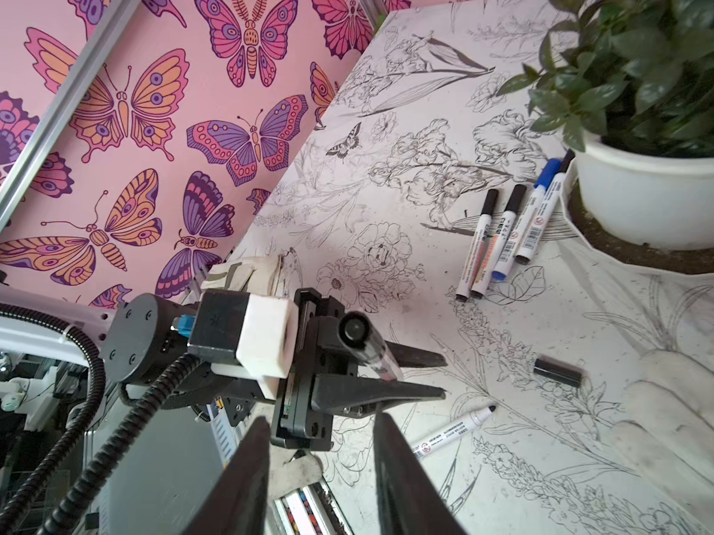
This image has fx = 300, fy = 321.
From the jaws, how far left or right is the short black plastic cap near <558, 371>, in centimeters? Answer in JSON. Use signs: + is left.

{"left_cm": -21.9}

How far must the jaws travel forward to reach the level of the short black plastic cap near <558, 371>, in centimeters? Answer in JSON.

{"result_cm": 13.7}

